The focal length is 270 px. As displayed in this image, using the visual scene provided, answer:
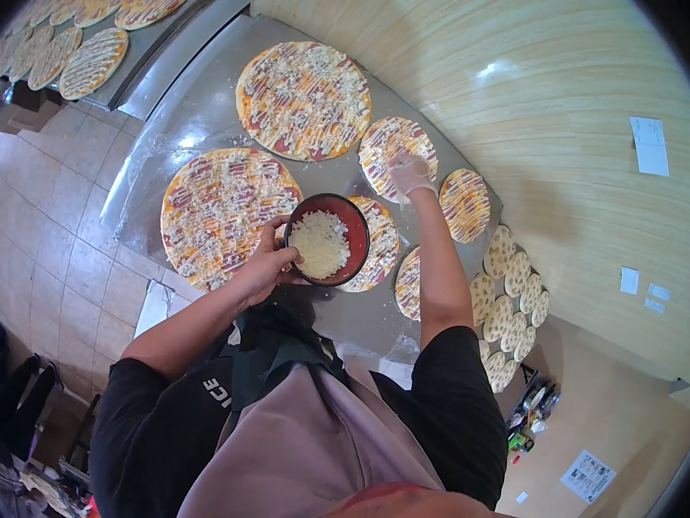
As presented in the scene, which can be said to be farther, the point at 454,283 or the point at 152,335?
the point at 454,283

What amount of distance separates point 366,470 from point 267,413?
0.090 m

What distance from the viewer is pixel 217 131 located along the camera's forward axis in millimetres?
428

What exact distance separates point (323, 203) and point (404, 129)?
0.940ft

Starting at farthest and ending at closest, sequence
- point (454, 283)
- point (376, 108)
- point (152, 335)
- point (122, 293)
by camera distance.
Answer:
point (122, 293) > point (376, 108) > point (454, 283) > point (152, 335)

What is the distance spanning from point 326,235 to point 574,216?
0.766 meters

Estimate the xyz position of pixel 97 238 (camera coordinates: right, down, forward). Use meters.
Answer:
(-1.216, -0.126, 0.876)

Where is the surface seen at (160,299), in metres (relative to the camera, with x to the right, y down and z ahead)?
(-0.896, 0.186, 1.049)

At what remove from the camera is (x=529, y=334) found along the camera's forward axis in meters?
1.096

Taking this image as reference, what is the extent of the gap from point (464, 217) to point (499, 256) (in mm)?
333

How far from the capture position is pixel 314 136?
1.589 feet

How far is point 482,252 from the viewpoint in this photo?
2.401 ft

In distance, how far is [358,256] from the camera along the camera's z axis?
1.481 ft

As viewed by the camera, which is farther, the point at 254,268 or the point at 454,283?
the point at 454,283

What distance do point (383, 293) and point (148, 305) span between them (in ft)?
3.721

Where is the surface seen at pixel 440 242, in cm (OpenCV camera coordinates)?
(15.8, -2.9, 42.1)

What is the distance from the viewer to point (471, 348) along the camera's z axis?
319 mm

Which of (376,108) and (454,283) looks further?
(376,108)

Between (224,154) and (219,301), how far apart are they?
0.901 ft

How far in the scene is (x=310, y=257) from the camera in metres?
0.436

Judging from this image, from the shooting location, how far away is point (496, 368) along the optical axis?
3.367ft

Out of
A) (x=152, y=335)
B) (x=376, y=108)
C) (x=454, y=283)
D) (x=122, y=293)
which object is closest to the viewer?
(x=152, y=335)

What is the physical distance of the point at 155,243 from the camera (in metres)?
0.410
